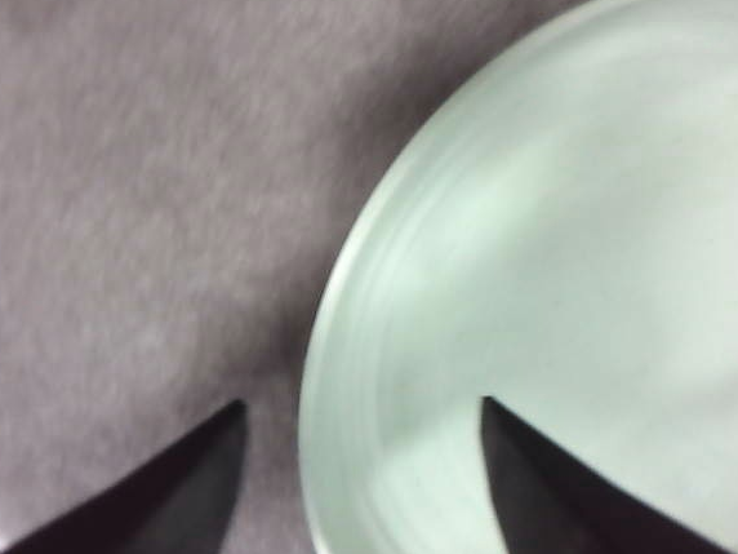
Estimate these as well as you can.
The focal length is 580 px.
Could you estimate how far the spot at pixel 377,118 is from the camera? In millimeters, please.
~142 mm

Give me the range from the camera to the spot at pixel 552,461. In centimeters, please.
~9.6 cm

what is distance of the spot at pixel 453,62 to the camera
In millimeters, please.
~142 mm

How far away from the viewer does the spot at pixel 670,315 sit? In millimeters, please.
~165 mm

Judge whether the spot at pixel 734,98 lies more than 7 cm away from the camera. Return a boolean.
true

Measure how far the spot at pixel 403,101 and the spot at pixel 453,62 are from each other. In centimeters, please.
~1.5 cm

